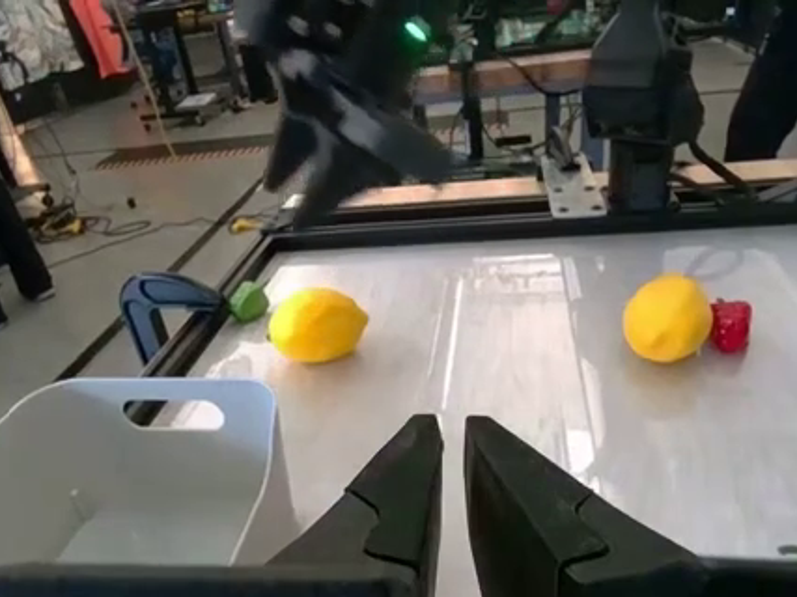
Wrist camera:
Q1. Should a person facing the camera turn right to look at the little red pepper at [730, 310]?
A1. no

Q2. To keep the little red pepper at [730, 310] in the shot while discarding one half, left or right, which half goes?
A2. left

